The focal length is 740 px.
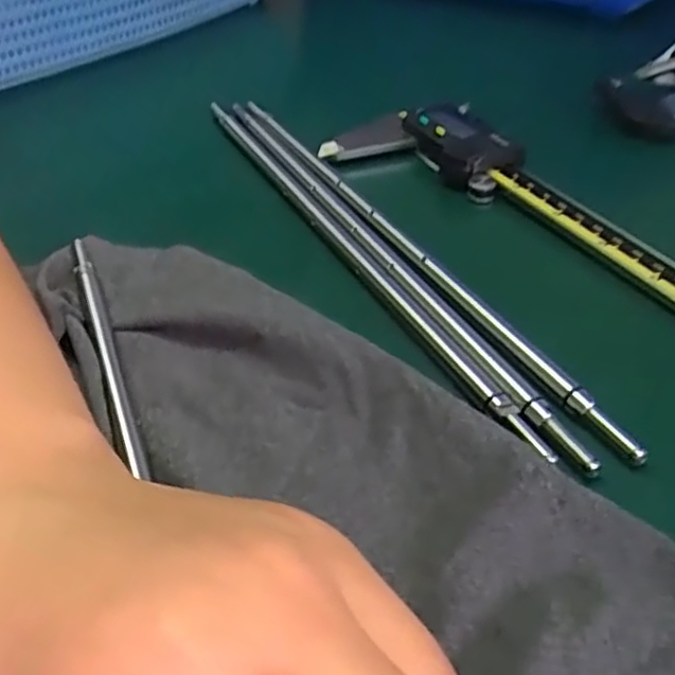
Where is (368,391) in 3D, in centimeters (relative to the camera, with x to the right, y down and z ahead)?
(0.9, 1.6, 21.4)

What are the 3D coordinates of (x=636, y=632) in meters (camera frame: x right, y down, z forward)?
(0.065, 0.064, 0.157)

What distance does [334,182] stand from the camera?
0.31 m

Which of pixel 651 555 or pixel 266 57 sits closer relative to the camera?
pixel 651 555

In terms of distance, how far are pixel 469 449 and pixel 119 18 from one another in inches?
14.94

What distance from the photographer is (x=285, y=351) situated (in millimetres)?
227

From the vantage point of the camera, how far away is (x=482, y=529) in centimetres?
17.2

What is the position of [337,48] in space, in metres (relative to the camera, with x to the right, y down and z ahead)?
(0.000, -0.247, 0.640)

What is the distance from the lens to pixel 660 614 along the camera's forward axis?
0.524 feet

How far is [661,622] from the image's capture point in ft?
0.52

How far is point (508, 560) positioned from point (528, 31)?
0.44 metres

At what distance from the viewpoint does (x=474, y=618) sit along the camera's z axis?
0.527ft

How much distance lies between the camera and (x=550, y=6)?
1.537 feet

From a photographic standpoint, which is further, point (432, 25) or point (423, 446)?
point (432, 25)

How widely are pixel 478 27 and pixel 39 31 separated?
0.29 m

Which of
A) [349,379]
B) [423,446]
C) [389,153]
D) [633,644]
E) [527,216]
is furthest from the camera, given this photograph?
[389,153]

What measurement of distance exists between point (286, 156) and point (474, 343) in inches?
5.93

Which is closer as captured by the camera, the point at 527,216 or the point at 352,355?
the point at 352,355

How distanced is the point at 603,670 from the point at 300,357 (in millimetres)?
118

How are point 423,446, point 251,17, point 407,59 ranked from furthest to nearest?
point 407,59 → point 251,17 → point 423,446

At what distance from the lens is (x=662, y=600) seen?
0.16m

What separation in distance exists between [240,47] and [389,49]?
0.14 m

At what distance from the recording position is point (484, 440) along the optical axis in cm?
19.0
